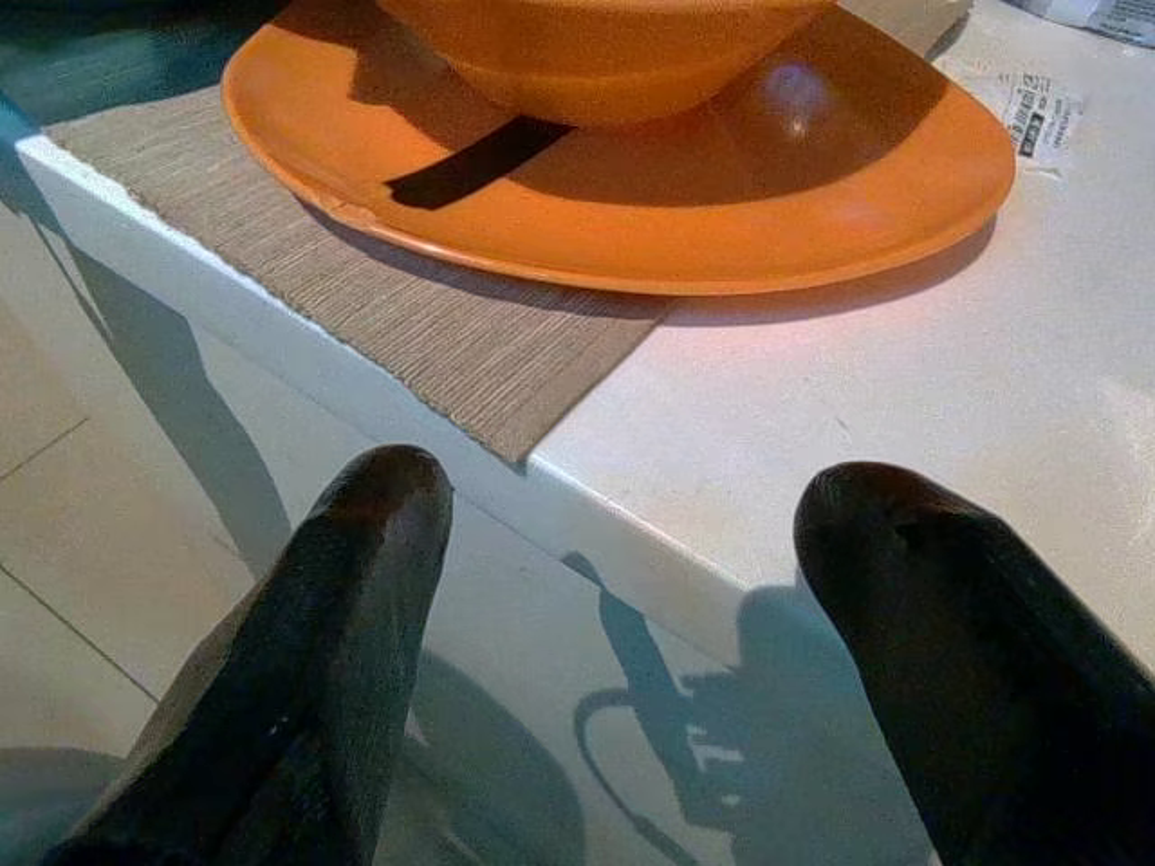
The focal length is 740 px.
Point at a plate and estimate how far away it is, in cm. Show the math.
Pixel: (722, 199)
Edge pixels: (245, 143), (1014, 155)
Apparent size = √((1014 - 245)² + (155 - 143)²) = 769 px
Real size ≈ 21.0 cm
Depth = focal length × real size / apparent size = 740 × 21.0 / 769 = 20.2 cm
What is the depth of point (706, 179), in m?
0.21
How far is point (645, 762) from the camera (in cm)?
29.2
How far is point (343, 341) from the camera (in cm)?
17.5
